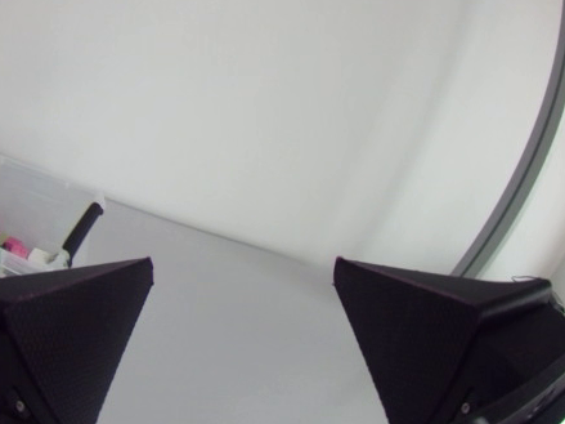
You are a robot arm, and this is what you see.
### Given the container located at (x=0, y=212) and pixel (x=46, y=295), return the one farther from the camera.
the container located at (x=0, y=212)

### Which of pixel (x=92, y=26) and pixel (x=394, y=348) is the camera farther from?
pixel (x=92, y=26)

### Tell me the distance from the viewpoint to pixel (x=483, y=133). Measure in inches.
approximately 26.8 inches

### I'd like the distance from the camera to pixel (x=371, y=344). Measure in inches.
approximately 3.1 inches

